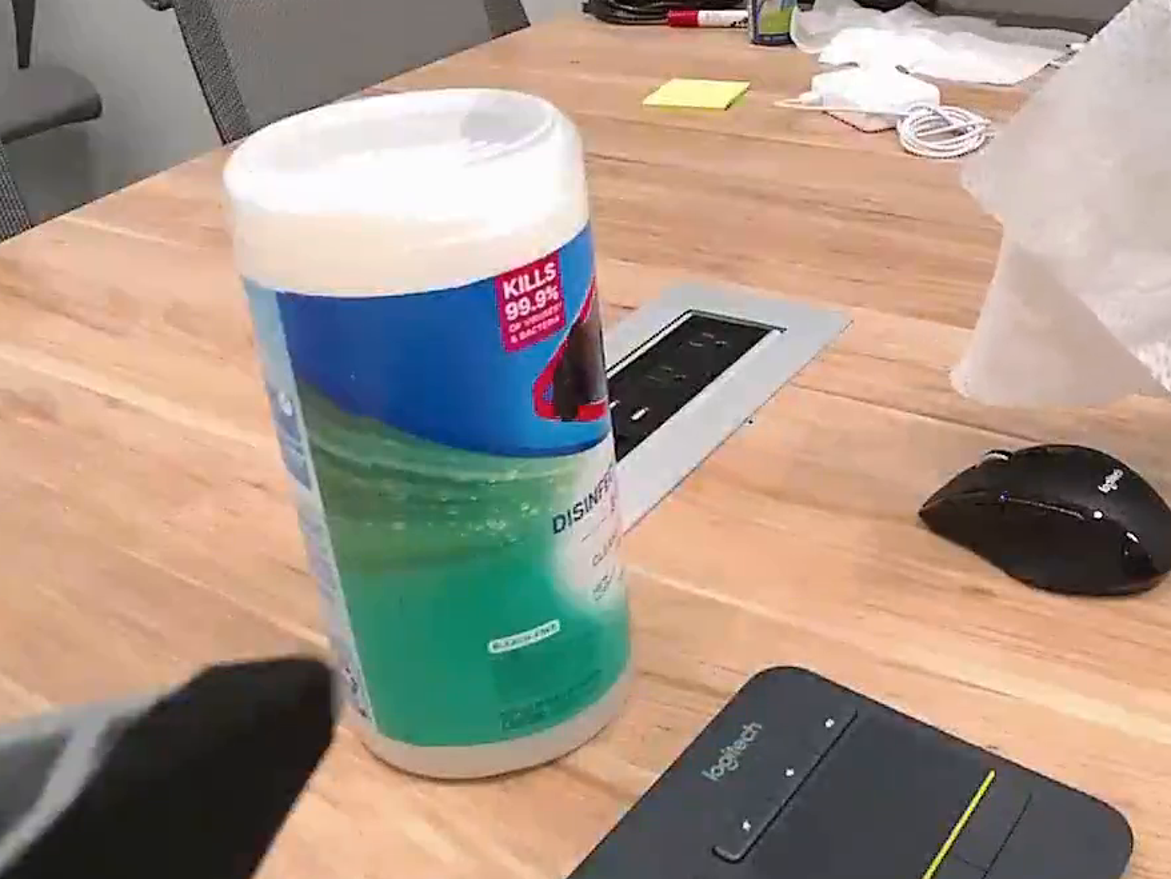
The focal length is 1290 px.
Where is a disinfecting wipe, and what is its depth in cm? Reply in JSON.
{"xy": [415, 254], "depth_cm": 34.9}
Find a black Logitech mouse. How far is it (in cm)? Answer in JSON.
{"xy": [1066, 520], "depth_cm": 51.1}
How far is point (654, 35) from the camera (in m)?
1.385
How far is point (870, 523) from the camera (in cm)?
56.5
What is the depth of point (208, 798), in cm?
8.8
